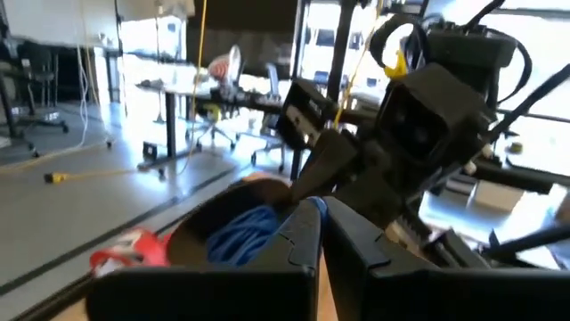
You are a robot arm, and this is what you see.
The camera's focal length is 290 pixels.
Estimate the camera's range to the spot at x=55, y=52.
It's roughly 3.40 m from the lens.
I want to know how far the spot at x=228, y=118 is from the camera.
Around 3.58 m.
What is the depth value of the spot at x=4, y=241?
1.61 m from the camera.
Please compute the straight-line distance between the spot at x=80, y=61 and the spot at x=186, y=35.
Just about 1.39 m.
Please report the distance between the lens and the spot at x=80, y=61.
I'd say 3.57 m.
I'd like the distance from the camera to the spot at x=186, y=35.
Roughly 3.51 m from the viewpoint.
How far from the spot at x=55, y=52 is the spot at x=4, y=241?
Just about 2.78 m.
